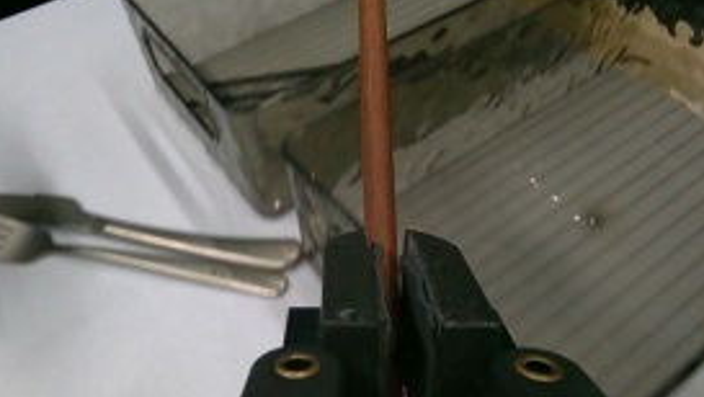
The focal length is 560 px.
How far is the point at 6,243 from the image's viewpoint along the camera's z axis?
0.291 m

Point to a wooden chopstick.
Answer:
(375, 119)

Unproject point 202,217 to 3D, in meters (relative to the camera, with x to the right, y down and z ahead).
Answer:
(-0.081, 0.011, 0.300)

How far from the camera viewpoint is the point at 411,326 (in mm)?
86

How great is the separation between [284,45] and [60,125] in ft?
0.515

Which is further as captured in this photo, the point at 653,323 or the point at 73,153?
the point at 73,153

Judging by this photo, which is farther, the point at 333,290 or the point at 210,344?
the point at 210,344

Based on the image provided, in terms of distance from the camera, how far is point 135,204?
309mm

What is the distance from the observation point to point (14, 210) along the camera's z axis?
1.004 ft

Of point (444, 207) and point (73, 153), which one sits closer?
point (444, 207)

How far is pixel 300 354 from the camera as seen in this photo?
0.070 m

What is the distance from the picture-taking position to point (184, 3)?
35.7 centimetres

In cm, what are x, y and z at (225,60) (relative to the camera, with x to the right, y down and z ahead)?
(-8.7, -9.4, 38.8)

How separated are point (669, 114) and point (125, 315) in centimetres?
31.7

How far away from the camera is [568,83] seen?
1.137ft

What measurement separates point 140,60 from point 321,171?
0.722 feet

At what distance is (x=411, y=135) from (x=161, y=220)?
0.141 metres

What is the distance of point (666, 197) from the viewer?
0.293 metres
